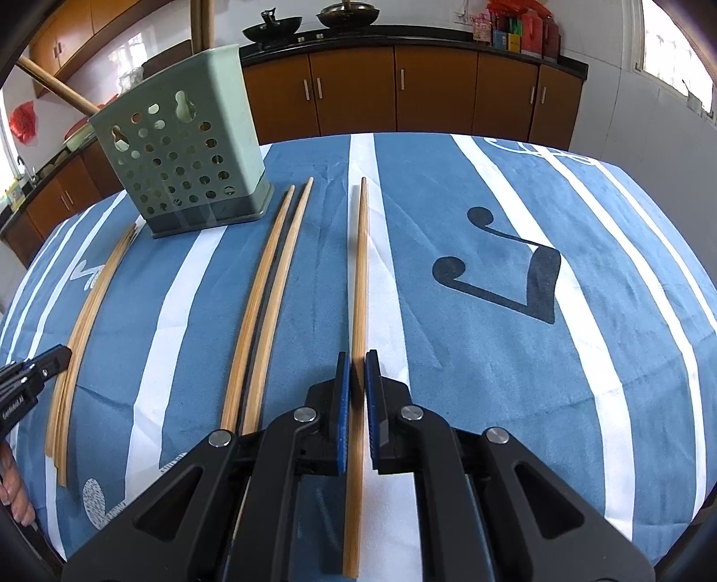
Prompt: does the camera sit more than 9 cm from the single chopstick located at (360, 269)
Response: yep

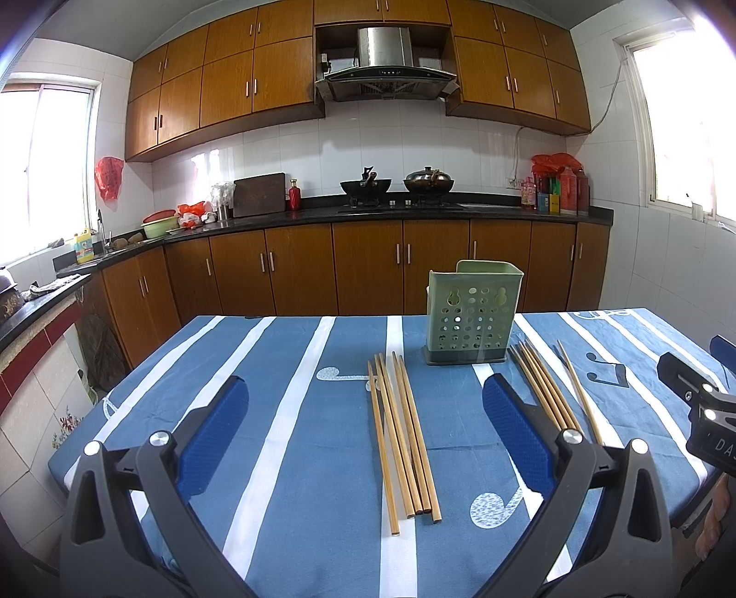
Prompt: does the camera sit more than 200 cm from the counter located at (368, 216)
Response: nope

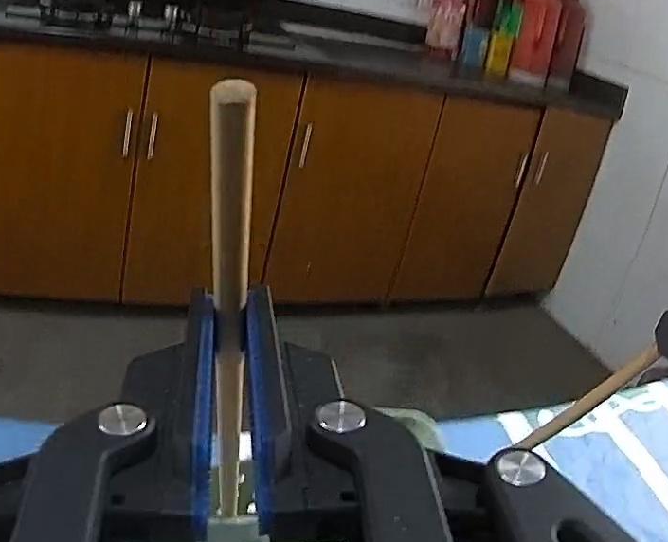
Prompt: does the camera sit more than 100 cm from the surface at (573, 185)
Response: yep

